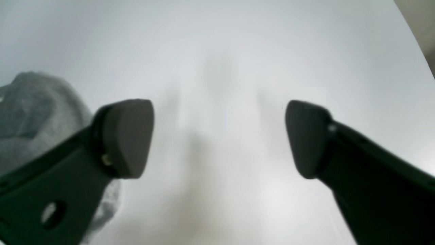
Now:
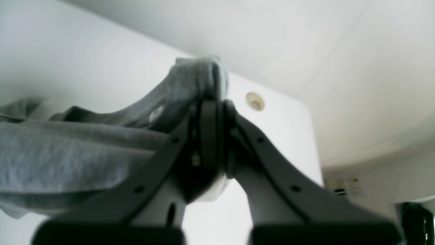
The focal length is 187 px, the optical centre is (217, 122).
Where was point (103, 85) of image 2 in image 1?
out of view
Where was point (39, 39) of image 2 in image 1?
out of view
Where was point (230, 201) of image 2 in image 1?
[280, 82]
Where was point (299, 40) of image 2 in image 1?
out of view
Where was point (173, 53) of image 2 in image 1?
out of view
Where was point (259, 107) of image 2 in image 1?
out of view
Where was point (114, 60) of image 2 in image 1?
out of view
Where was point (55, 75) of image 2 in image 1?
out of view
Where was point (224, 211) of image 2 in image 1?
[275, 95]
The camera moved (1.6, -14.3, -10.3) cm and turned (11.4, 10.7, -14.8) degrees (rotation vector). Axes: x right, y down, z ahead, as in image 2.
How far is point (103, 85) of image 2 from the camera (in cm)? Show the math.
In image 1: out of view, so can't triangulate
Depth: about 35.7 cm
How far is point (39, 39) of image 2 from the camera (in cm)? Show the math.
In image 1: out of view, so can't triangulate
Depth: about 34.3 cm
